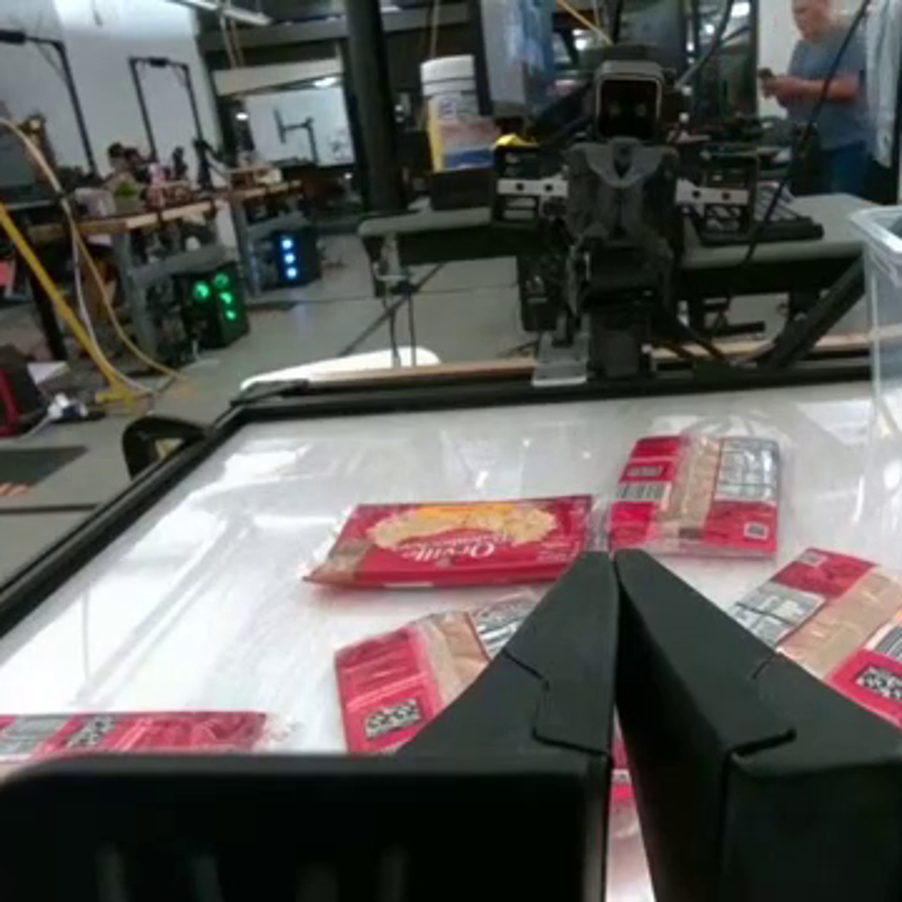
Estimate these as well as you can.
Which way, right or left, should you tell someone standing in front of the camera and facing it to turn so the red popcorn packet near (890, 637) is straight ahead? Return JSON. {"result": "left"}
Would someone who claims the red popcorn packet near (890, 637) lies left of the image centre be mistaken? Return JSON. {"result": "yes"}
